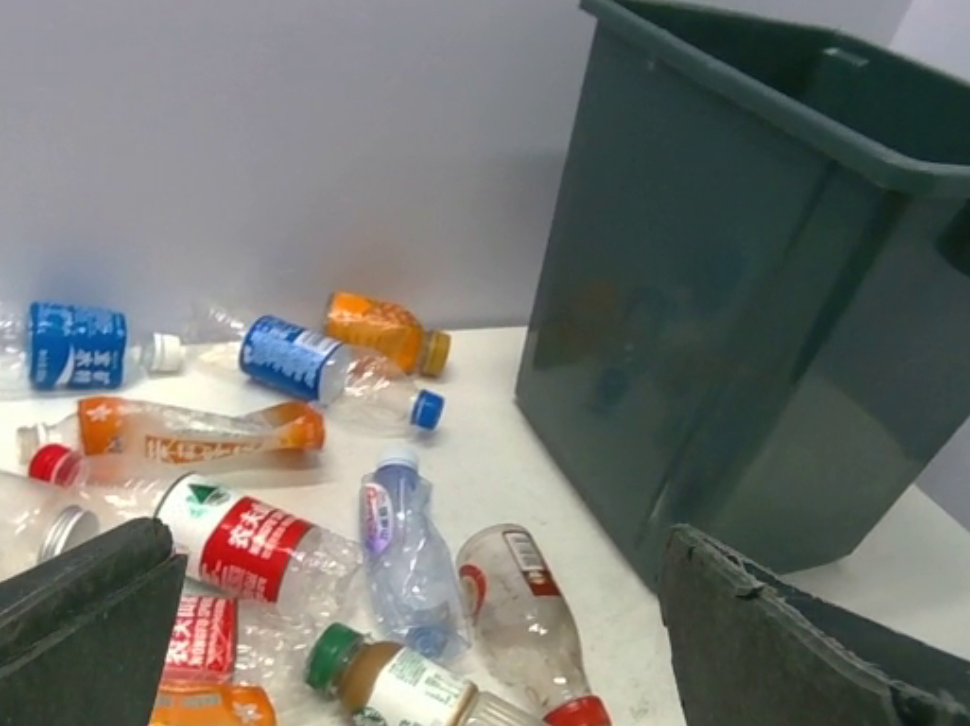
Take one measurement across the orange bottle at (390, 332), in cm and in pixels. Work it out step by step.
Actual size ≈ 11.6 cm
Edge pixels: (329, 304), (446, 359)
Size in pixels = √((446 − 329)² + (359 − 304)²) = 129 px
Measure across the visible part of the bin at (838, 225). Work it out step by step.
Actual size ≈ 40.3 cm
Edge pixels: (812, 566), (898, 55)
Size in pixels = √((898 − 812)² + (566 − 55)²) = 518 px
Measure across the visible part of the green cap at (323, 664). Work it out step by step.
Actual size ≈ 3.9 cm
Edge pixels: (310, 686), (348, 628)
Size in pixels = √((348 − 310)² + (686 − 628)²) = 69 px
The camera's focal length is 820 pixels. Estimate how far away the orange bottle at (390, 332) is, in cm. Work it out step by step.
Depth = focal length × actual size ÷ size in pixels = 820 × 11.6 ÷ 129 = 73.7 cm
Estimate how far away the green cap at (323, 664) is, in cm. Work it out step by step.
Depth = focal length × actual size ÷ size in pixels = 820 × 3.9 ÷ 69 = 46.3 cm
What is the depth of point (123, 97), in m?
0.584
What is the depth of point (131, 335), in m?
0.698
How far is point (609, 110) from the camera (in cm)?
56.2
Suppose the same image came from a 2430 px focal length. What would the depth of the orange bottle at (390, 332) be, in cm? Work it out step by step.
Depth = focal length × actual size ÷ size in pixels = 2430 × 11.6 ÷ 129 = 218.5 cm
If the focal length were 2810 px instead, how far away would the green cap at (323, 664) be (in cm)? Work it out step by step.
Depth = focal length × actual size ÷ size in pixels = 2810 × 3.9 ÷ 69 = 158.8 cm
